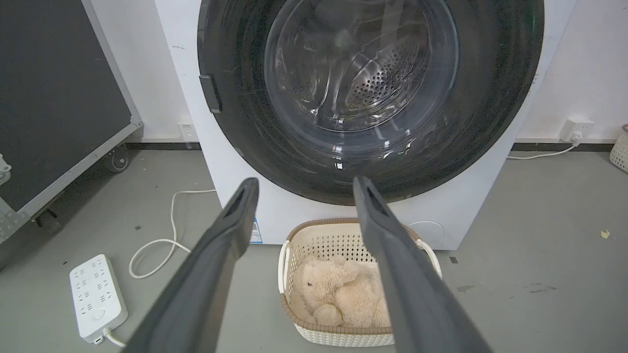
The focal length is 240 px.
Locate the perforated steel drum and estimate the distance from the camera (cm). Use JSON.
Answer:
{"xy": [382, 83], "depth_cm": 42.6}

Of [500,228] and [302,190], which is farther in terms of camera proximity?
[500,228]

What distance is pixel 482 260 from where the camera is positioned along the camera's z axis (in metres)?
0.637

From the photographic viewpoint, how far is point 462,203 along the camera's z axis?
52.5cm

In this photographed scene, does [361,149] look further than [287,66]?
Yes

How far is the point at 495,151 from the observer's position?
43.9 cm

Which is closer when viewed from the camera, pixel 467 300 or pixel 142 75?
pixel 467 300

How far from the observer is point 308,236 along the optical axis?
22.65 inches

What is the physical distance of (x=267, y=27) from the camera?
360 millimetres

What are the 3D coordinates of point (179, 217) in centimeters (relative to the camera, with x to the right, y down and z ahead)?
(-45.6, 16.0, 82.0)

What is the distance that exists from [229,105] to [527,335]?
76.7cm

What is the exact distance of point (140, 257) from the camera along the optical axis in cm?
69.7

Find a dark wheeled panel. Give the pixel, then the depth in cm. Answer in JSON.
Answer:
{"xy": [48, 98], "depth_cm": 71.1}

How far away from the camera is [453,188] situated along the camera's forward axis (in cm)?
49.9

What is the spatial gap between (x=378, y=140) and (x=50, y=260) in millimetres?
1034

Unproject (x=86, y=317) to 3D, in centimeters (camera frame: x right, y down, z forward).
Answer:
(-53.3, 34.7, 53.4)

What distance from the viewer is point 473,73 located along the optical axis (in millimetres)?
346

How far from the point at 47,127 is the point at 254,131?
2.594 ft

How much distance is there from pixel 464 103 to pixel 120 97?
1232 millimetres
